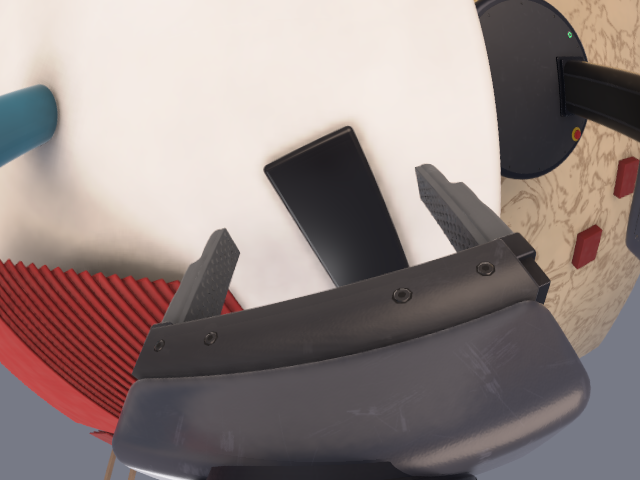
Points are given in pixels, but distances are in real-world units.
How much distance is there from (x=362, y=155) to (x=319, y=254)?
8.6 centimetres

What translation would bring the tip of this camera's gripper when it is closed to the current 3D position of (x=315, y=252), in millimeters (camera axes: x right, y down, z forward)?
(-4, 26, 70)

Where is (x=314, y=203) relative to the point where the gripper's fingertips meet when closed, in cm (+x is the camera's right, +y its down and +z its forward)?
(-0.4, -1.1, 4.6)

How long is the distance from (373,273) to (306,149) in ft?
0.393

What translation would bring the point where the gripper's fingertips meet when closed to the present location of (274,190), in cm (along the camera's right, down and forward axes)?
(-3.4, -2.1, 4.8)

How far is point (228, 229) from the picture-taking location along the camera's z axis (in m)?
0.221

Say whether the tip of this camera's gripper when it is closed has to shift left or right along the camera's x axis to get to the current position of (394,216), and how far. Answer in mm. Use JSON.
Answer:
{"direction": "right", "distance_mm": 58}

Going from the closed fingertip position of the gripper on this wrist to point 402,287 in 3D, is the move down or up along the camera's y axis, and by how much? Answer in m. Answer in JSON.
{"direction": "down", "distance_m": 0.026}

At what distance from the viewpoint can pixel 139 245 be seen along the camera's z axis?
228mm

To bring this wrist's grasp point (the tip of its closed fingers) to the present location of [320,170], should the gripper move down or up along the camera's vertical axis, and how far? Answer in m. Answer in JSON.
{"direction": "up", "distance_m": 0.031}

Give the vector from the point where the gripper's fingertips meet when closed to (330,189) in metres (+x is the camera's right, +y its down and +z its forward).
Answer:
(0.007, -0.020, 0.040)

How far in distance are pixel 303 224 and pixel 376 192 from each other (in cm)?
5.9

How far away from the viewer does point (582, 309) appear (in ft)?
5.120

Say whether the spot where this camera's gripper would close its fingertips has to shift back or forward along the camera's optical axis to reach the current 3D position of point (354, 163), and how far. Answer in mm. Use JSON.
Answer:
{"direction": "forward", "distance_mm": 29}

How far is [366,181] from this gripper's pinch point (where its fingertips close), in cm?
5.5

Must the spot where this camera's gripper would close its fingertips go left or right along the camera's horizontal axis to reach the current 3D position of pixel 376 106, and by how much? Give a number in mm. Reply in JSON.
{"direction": "right", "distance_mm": 37}

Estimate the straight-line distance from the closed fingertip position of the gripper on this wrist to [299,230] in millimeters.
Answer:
70

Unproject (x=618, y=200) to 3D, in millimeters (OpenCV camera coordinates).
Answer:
(1803, -239, 1008)

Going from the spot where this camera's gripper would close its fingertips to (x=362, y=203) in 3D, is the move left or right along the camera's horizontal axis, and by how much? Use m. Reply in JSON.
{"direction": "right", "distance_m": 0.030}

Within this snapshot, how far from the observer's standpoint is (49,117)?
0.457 feet
